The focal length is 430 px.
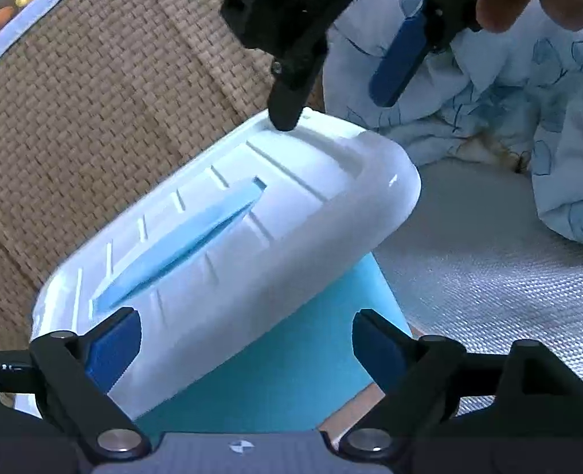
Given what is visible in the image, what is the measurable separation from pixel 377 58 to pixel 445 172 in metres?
0.126

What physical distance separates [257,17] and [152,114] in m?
0.385

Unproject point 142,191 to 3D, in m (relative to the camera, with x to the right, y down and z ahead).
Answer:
(-0.175, -0.053, 0.483)

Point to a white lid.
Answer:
[251,222]

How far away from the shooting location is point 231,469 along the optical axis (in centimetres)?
5.5

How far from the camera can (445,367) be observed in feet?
0.285

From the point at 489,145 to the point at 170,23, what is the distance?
1.227 feet

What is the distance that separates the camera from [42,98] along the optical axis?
0.417 metres

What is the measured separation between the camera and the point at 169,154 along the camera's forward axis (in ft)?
1.576

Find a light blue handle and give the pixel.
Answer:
[182, 245]

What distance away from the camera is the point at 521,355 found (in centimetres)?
8.6

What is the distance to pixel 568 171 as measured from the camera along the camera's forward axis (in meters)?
0.271

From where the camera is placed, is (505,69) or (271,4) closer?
(271,4)

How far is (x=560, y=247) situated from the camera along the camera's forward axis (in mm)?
274

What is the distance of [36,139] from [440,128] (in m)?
0.440

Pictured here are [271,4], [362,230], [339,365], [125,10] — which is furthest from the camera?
[125,10]

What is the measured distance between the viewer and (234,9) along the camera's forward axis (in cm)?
11.9

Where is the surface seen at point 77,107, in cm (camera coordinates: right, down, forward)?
(-24.5, -14.8, 43.4)

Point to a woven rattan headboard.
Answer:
(67,85)

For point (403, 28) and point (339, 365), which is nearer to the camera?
point (403, 28)
